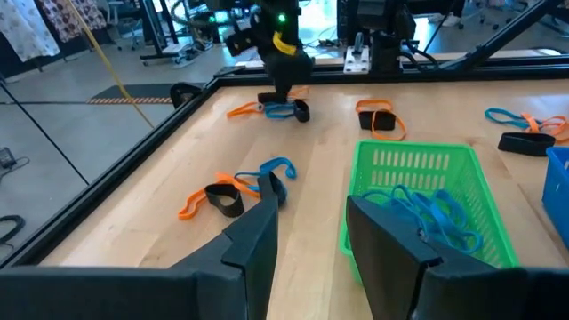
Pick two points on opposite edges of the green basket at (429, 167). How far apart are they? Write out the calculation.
Real size ~ 14.0 cm
Opposite edges: (357, 144), (500, 215)
Size in pixels = sqrt((500 - 357)**2 + (215 - 144)**2) = 160 px
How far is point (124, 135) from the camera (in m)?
2.36
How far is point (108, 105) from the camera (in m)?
3.00
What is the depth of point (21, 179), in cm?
198.3
